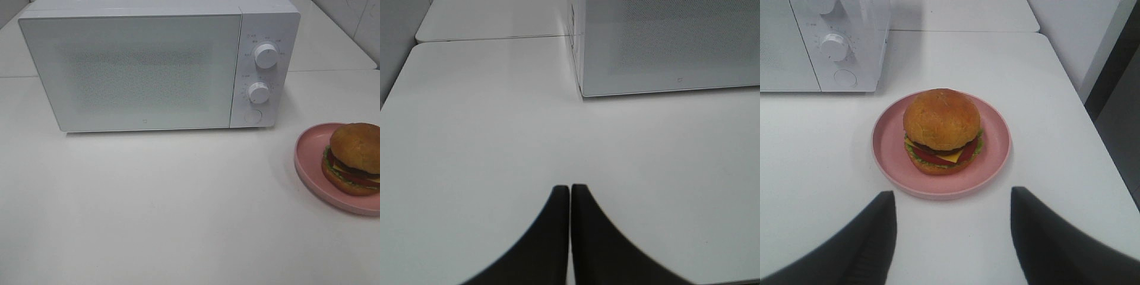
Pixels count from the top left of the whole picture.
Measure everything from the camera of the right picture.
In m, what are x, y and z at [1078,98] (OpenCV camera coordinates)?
(0.241, -0.061, 0.562)

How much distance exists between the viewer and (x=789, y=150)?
44.9 centimetres

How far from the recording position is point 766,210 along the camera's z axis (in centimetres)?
38.3

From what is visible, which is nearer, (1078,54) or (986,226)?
(986,226)

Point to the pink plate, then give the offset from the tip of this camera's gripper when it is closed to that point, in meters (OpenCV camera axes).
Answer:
(995, 159), offset (0.066, 0.010, 0.316)

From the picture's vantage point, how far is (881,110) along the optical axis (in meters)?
0.518

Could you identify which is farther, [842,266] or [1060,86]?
[1060,86]

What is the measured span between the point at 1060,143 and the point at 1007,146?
4.13 inches

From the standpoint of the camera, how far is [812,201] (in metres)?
0.394

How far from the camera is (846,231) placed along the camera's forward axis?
0.283ft

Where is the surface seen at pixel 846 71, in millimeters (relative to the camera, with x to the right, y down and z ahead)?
(-169, -97, 486)

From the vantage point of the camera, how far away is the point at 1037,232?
0.089 m

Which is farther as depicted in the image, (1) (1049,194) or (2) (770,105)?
(2) (770,105)

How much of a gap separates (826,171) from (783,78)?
18.7 centimetres

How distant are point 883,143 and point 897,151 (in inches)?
1.00

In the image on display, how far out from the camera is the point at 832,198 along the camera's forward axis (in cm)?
39.8

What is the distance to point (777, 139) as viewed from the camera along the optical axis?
0.464m

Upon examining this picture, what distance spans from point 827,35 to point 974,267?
37.2 centimetres
